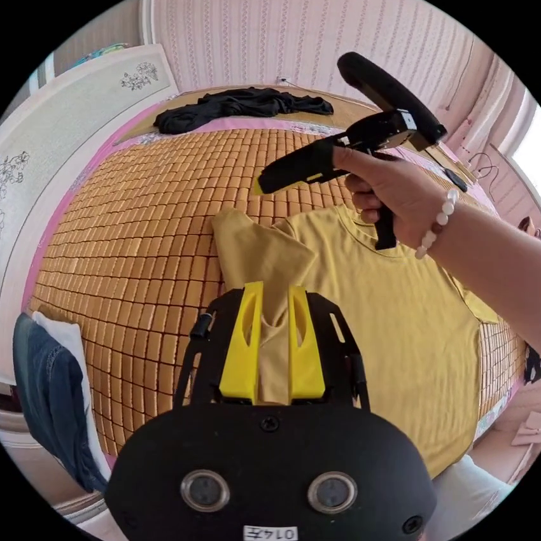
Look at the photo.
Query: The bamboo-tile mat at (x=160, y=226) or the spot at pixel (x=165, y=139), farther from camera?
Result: spot at pixel (x=165, y=139)
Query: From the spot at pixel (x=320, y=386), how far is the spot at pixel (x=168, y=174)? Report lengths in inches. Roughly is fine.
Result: 19
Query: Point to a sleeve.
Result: (x=255, y=251)
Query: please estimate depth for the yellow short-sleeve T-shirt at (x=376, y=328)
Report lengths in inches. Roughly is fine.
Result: 9
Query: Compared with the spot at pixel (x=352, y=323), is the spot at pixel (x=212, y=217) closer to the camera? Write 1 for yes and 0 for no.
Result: 0
